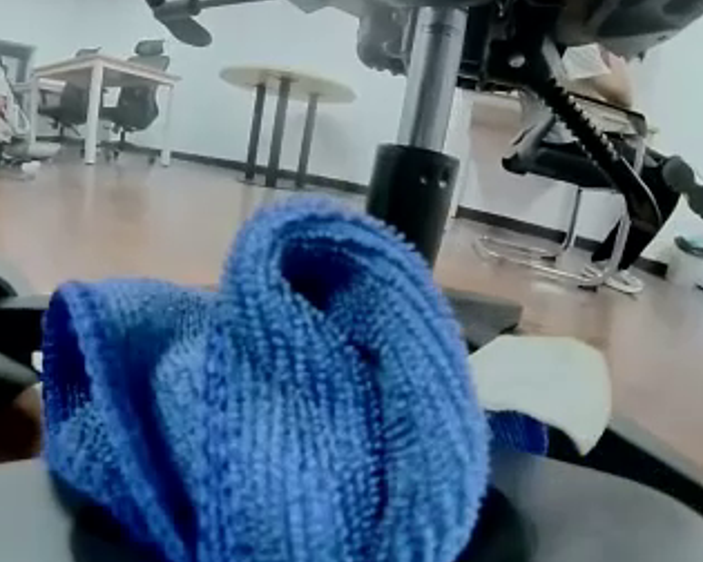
The depth of the blue cloth seen at (x=275, y=398) is 5 centimetres.
Looking through the camera, the spot at pixel (x=487, y=250) is about 135 centimetres away.
From the look of it, the spot at pixel (x=137, y=85) is 240 centimetres from the camera.
Relative to the camera, the spot at pixel (x=485, y=286) sits at a depth of 91 centimetres.
